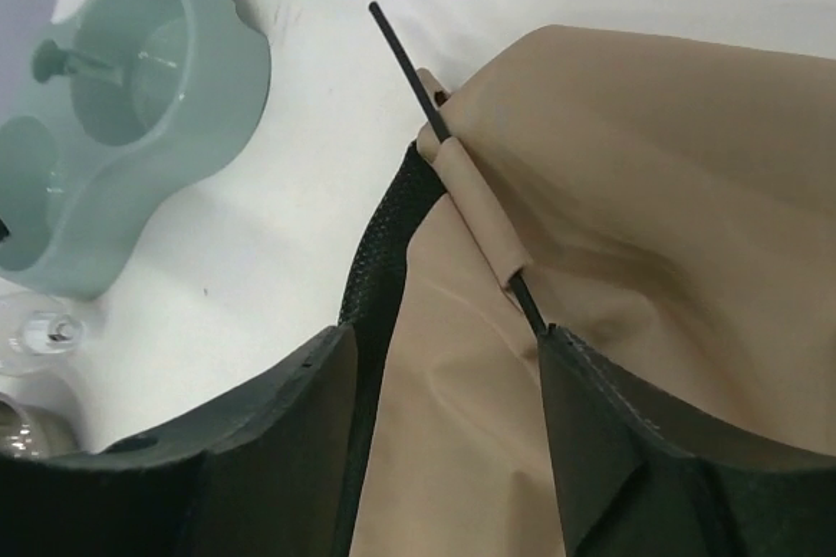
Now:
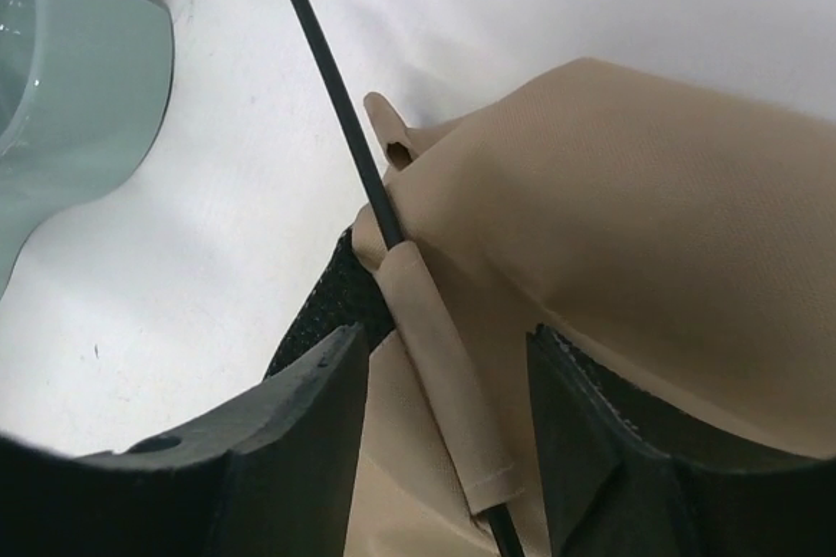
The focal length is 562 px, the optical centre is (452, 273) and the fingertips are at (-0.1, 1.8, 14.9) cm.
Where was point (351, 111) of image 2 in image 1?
[412, 70]
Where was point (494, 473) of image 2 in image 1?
[514, 251]
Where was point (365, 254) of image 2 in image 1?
[425, 152]
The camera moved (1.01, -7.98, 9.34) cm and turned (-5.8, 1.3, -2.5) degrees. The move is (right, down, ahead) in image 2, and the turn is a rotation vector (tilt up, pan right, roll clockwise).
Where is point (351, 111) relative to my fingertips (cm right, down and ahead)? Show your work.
Same point in image 1: (412, 70)
Lens distortion: small
Without the rotation = (412, 70) rotated by (5.8, -1.3, 2.5) degrees = (408, 1)
Disparity in y = 1 - 111 = -110 px
Pixels from centre = 1 - 273 = -272 px
Depth = (focal length × move down - pixels from centre × move ahead) / disparity = (562 × (-7.98) - (-272) × 9.34) / (-110) = (-4484.76 - (-2540.48)) / (-110) = -1944.28 / (-110) = 17.7 cm
Right of the camera = (x - centre x) × depth / focal length = (351 - 452) × 17.7 / 562 = -3.2 cm
Down from the camera = (y - centre y) × depth / focal length = (111 - 273) × 17.7 / 562 = -5.1 cm
Offset = (right, down, depth) - fingertips = (-3.2, -5.1, 17.7) - (-0.1, 1.8, 14.9) = (-3.1, -6.9, 2.8) cm
Would closing now pinch that exact spot? no
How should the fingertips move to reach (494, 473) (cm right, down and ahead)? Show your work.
Same point in image 1: (514, 251)
Lens distortion: small
Without the rotation = (514, 251) rotated by (5.8, -1.3, 2.5) degrees = (504, 196)
Disparity in y = 196 - 473 = -277 px
Pixels from centre = 196 - 273 = -77 px
Depth = (focal length × move down - pixels from centre × move ahead) / disparity = (562 × (-7.98) - (-77) × 9.34) / (-277) = (-4484.76 - (-719.18)) / (-277) = -3765.58 / (-277) = 13.6 cm
Right of the camera = (x - centre x) × depth / focal length = (494 - 452) × 13.6 / 562 = 1.0 cm
Down from the camera = (y - centre y) × depth / focal length = (473 - 273) × 13.6 / 562 = 4.8 cm
Offset = (right, down, depth) - fingertips = (1.0, 4.8, 13.6) - (-0.1, 1.8, 14.9) = (1.1, 3.0, -1.3) cm
Would closing now pinch that exact spot? maybe
